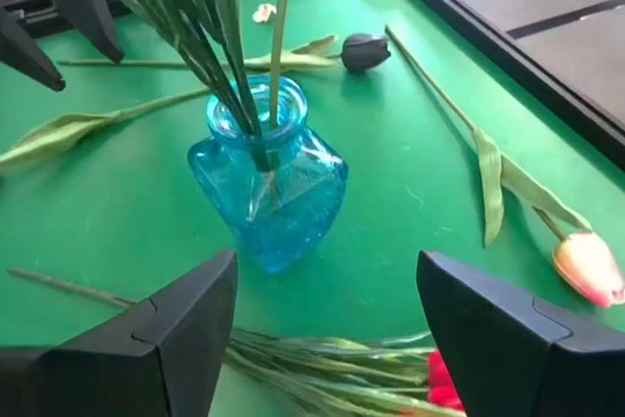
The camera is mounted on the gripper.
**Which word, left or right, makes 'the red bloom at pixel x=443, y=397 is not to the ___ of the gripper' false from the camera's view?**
Right.

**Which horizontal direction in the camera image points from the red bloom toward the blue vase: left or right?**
Left.

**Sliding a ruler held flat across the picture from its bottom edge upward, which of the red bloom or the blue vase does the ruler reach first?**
The red bloom.

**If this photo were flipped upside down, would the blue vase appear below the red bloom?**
Yes.

